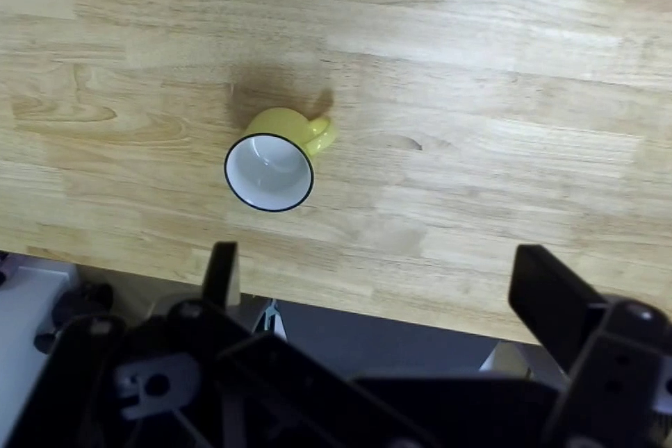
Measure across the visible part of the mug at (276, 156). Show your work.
Physical size ≈ 11.5 cm
Edges: (253, 206), (297, 112)
Size in the image = sqrt((297 - 253)^2 + (206 - 112)^2) = 104 px
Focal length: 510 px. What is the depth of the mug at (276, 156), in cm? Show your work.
Distance = focal length * physical size / size in the image = 510 * 11.5 / 104 = 56.4 cm
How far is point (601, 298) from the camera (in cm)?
12.4
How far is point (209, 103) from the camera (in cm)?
60.0
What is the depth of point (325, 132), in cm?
52.7
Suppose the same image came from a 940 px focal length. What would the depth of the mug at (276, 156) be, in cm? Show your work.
Distance = focal length * physical size / size in the image = 940 * 11.5 / 104 = 103.9 cm
